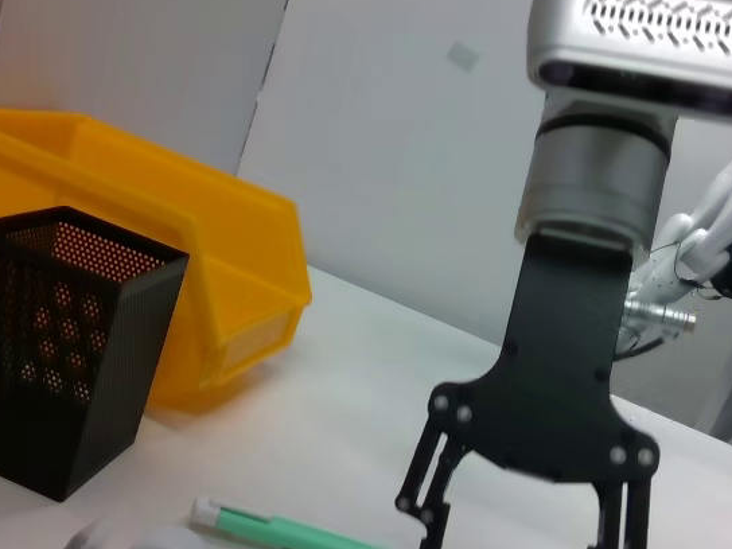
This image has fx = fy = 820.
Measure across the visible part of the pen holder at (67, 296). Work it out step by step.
Real span ~ 13.1 cm
Opposite edges: (10, 479), (89, 216)
Apparent span = sqrt((89 - 10)**2 + (479 - 216)**2) = 275 px
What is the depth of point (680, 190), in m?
2.57
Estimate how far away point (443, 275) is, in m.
0.90
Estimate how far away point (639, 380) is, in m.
2.62
